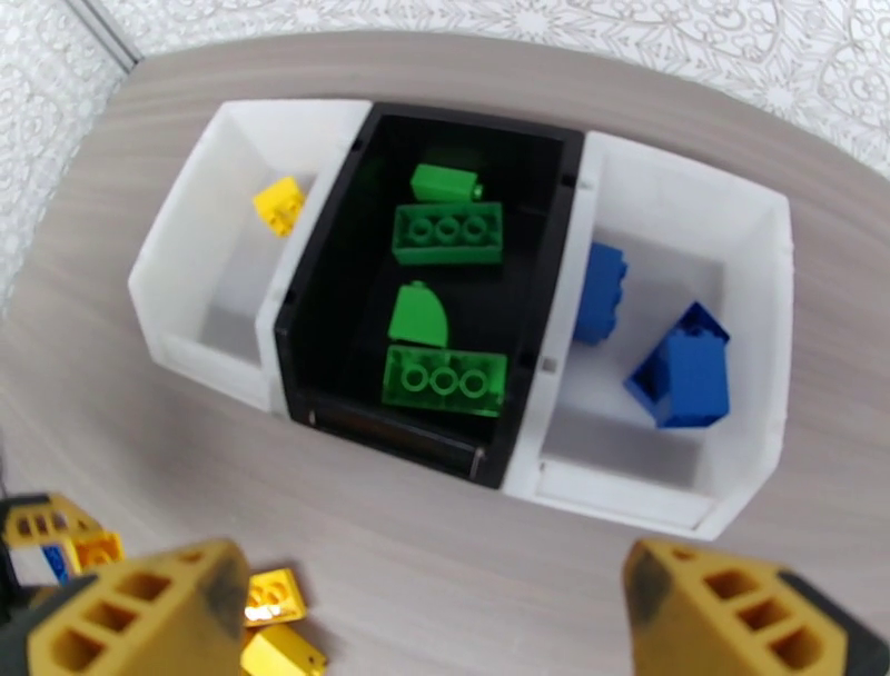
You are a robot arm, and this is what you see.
Would a person facing the camera need to reach to their left to get the white bin @ column 211, row 272?
Answer:
No.
If the arm must approach the green brick @ column 452, row 381 from the side without crossing over the small yellow lego @ column 273, row 595 in the image, should it come from the right or left?
Answer:
Right.
Would you disagree or agree that, from the camera's view, the small yellow lego @ column 273, row 595 is not on the gripper's left?
Answer:
Disagree.
